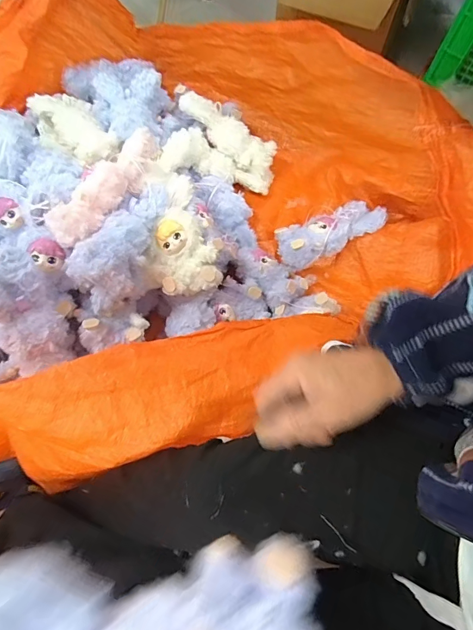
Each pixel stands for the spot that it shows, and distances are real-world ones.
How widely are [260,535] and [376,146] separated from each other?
0.740 meters

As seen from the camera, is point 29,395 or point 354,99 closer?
point 29,395

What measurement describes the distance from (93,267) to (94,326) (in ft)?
0.328

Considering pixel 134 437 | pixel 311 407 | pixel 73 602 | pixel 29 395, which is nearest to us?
pixel 73 602

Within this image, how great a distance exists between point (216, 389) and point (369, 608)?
9.78 inches

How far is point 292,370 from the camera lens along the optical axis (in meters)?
0.295

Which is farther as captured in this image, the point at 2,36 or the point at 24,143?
the point at 2,36

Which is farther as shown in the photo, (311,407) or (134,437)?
(134,437)

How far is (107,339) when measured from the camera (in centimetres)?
62.0

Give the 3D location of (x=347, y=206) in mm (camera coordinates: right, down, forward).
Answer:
(235, -230, 820)

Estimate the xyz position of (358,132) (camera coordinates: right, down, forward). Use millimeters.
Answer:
(250, -376, 799)

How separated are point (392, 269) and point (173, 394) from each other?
21.75 inches

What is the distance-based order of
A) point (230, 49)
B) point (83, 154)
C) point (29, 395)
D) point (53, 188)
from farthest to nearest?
point (230, 49)
point (83, 154)
point (53, 188)
point (29, 395)

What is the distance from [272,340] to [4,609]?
0.377 m

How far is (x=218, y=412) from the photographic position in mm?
433

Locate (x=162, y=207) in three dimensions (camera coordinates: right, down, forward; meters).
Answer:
(-0.125, -0.182, 0.650)

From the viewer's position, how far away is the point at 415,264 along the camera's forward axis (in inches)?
29.97

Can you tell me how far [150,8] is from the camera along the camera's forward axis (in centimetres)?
120.1

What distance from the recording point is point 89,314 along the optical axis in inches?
24.52

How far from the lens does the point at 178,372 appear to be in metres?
0.416

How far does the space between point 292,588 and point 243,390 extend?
21.1cm

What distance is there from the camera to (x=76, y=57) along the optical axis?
92.4cm

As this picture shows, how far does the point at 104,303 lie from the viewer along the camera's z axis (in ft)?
1.991
